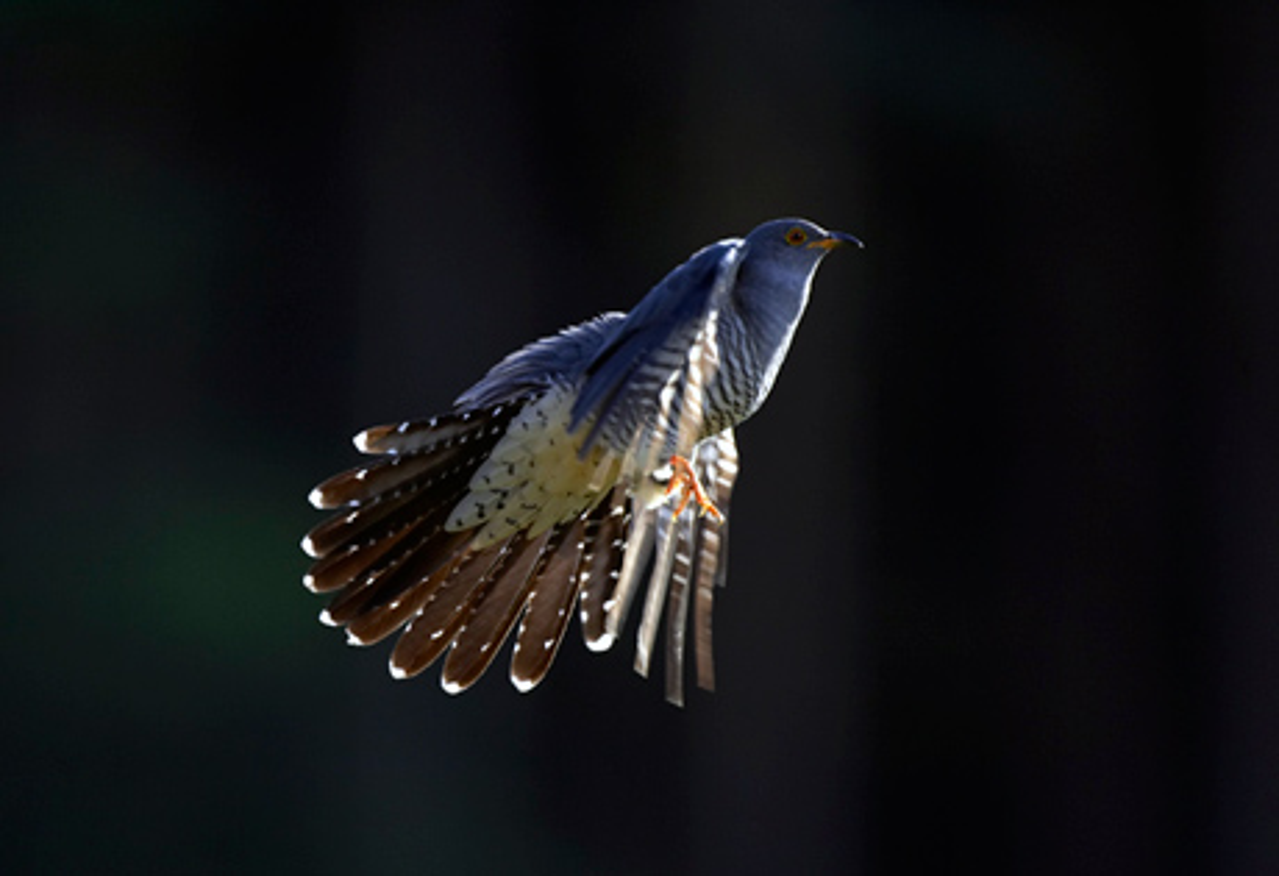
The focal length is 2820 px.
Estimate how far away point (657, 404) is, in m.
1.208
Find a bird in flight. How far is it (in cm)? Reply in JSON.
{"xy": [571, 482], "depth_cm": 131.3}
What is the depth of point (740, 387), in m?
1.226
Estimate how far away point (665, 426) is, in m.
1.208
